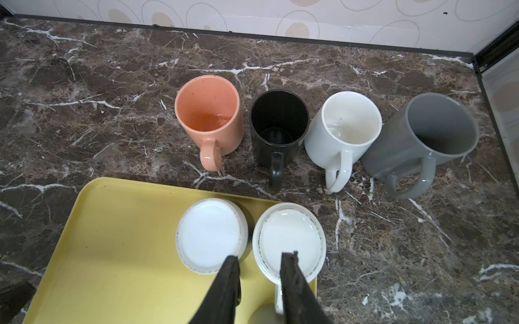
In a horizontally flipped copy of this photo, which side would the grey mug located at (429, 134) be on compared with the black mug located at (278, 115), left or right?

left

Which way do you tap the white mug located at (355, 125), left or right in this view, to close the gap between it and the peach mug located at (208, 111)?

left

After turning this image a quarter turn clockwise, is the white mug located at (355, 125) above or below the peach mug located at (208, 111)?

below

If the camera image were flipped horizontally, on which side of the black mug located at (278, 115) would the grey mug located at (429, 134) appear, left or right?

left

Swinging the camera left or right: which one points it more away from the yellow tray located at (117, 277)?

right

